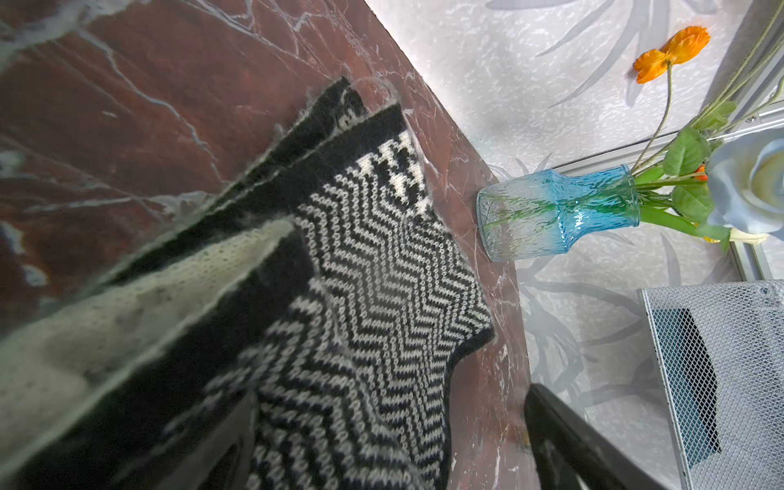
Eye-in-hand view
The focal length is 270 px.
Range to the scarf at column 381, row 297?
17.3 centimetres

Does the extended centerline of the gripper come within 3 centimetres of the scarf at column 381, row 297? (Y/N)
Y

